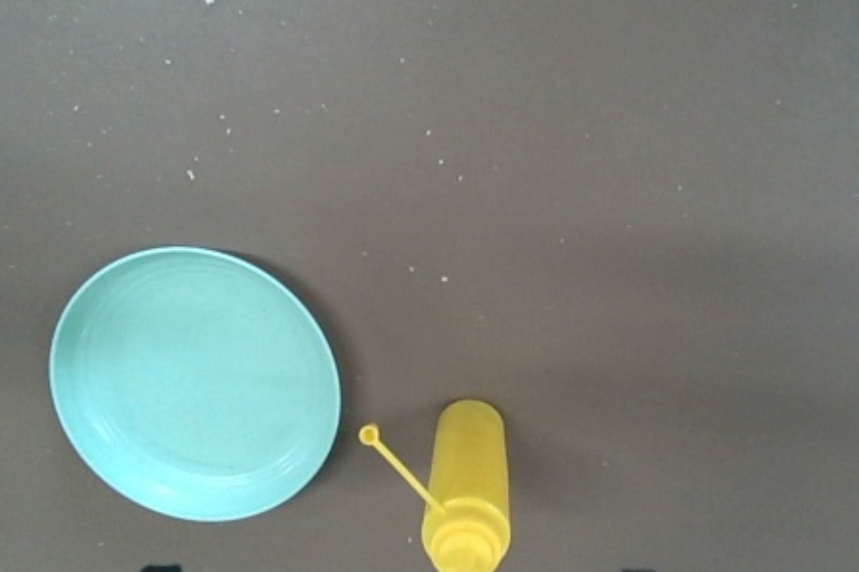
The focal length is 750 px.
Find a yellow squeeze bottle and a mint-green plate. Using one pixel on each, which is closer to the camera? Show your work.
Yellow squeeze bottle: pixel (465, 532), depth ~ 39.3 cm
Mint-green plate: pixel (195, 378), depth ~ 52.1 cm
Depths: 39.3 < 52.1
Closer: yellow squeeze bottle
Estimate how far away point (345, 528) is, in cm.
55.7
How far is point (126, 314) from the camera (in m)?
0.505
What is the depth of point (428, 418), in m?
0.530
